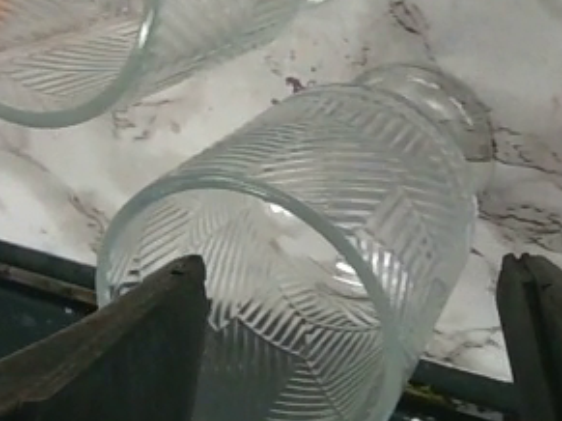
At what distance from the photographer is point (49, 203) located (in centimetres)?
33.0

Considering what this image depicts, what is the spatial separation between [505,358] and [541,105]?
0.304 ft

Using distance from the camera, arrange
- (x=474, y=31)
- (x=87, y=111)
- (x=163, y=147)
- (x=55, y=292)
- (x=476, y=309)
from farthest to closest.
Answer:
(x=55, y=292) → (x=163, y=147) → (x=476, y=309) → (x=474, y=31) → (x=87, y=111)

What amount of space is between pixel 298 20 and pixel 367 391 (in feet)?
0.44

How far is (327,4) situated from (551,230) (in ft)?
0.33

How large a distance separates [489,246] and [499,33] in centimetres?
7.1

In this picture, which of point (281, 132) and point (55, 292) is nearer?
point (281, 132)

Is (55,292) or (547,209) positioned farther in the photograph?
(55,292)

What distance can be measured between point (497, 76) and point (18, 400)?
17.6 cm

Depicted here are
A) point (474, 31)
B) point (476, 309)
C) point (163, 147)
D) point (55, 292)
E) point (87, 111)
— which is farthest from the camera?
point (55, 292)

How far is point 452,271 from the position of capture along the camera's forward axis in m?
0.19

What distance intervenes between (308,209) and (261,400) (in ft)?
0.18

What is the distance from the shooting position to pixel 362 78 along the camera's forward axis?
244mm

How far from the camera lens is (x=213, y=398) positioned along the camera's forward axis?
0.558 feet

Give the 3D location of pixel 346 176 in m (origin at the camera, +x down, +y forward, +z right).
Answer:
(-0.007, 0.154, 0.014)

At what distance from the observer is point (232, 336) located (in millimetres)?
177

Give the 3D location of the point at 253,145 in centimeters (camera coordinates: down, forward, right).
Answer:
(-1.3, 15.4, -0.5)

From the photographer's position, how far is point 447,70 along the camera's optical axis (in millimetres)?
230

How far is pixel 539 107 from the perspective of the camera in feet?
0.72

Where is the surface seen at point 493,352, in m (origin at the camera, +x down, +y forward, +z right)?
(0.050, 0.261, 0.075)

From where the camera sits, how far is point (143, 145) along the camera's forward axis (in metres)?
0.30

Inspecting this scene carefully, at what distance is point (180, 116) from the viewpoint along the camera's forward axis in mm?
283

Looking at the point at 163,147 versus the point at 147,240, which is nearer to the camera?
the point at 147,240
